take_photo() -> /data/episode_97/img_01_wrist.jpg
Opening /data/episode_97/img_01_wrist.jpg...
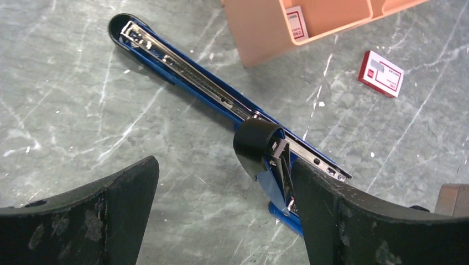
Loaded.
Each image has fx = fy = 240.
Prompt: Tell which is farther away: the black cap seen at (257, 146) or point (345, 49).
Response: point (345, 49)

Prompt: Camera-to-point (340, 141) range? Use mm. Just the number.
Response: 303

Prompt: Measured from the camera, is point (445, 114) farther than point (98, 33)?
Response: yes

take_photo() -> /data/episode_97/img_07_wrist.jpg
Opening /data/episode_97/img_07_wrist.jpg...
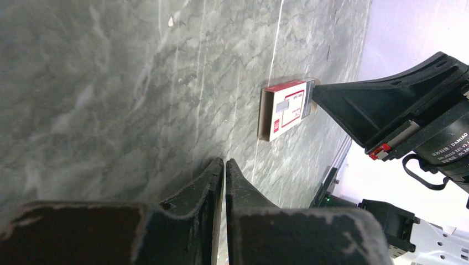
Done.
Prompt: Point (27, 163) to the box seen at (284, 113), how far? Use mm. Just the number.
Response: 166

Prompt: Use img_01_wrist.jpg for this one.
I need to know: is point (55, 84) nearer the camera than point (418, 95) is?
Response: yes

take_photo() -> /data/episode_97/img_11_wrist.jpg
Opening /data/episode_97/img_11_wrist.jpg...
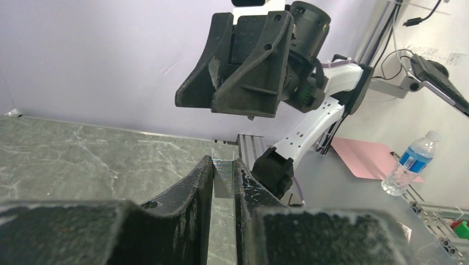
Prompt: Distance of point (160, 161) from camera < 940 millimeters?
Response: yes

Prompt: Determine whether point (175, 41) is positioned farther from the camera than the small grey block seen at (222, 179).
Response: yes

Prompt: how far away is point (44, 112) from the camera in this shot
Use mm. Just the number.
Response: 749

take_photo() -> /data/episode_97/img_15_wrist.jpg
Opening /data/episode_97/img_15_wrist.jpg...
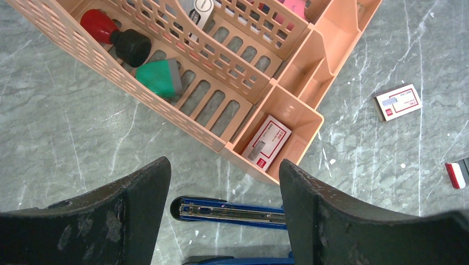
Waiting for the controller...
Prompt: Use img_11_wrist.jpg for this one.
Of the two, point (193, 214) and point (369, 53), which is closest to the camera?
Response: point (193, 214)

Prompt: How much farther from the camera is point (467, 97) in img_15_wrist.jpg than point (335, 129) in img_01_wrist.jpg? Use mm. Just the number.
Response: 84

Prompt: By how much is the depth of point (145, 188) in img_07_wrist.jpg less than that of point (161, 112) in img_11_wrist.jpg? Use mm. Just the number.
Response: 662

